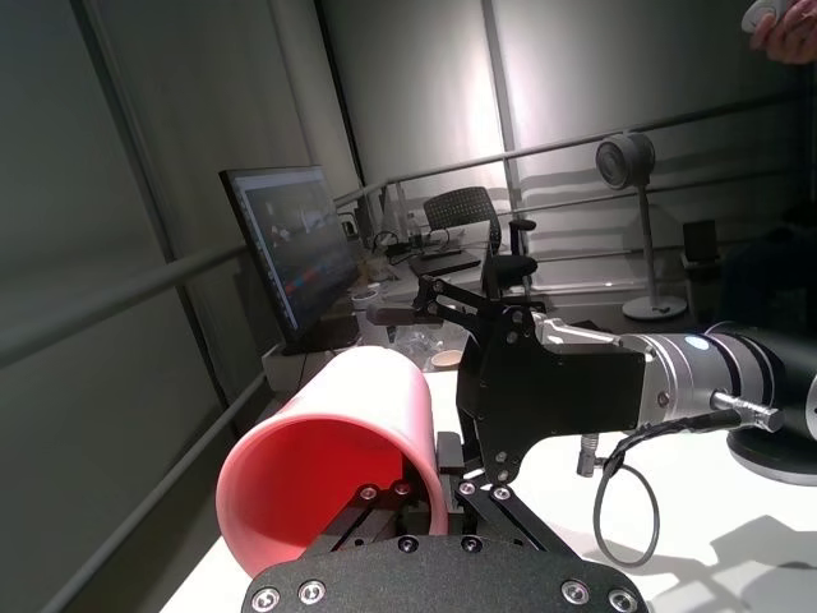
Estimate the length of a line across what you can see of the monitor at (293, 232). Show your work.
Real size ≈ 37.7 cm
Endpoints: (269, 168), (325, 312)
Size in the image = √((325 − 269)² + (312 − 168)²) = 155 px
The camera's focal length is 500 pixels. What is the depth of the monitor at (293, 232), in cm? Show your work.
Depth = focal length × real size ÷ size in the image = 500 × 37.7 ÷ 155 = 121.6 cm
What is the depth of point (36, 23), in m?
1.060
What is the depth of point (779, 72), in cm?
259.1
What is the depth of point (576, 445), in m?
0.550
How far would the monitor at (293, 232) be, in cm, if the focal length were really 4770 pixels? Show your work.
Depth = focal length × real size ÷ size in the image = 4770 × 37.7 ÷ 155 = 1160.2 cm
